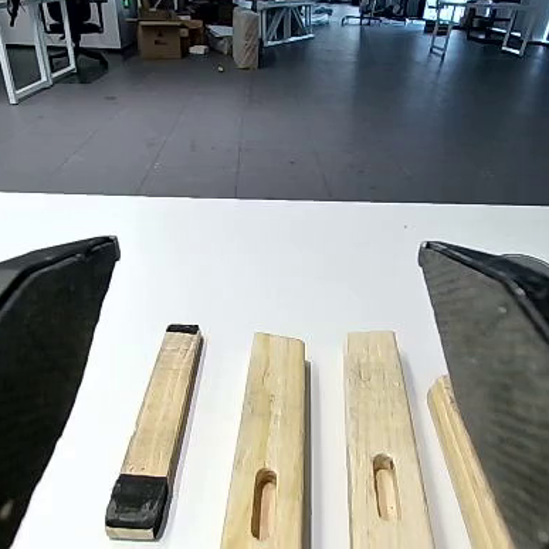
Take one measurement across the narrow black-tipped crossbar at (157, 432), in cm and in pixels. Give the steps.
Actual size ~ 2.7 cm
Edge pixels: (135, 427), (183, 439)
Size in pixels = sqrt((183 - 135)**2 + (439 - 427)**2) = 49 px
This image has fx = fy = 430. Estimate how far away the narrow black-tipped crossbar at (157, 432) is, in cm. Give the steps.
Depth = focal length * actual size / size in pixels = 430 * 2.7 / 49 = 23.7 cm
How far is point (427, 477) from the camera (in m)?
0.233
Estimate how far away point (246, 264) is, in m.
0.390
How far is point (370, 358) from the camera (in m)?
0.275
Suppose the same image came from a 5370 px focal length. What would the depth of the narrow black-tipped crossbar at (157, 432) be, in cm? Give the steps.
Depth = focal length * actual size / size in pixels = 5370 * 2.7 / 49 = 295.9 cm
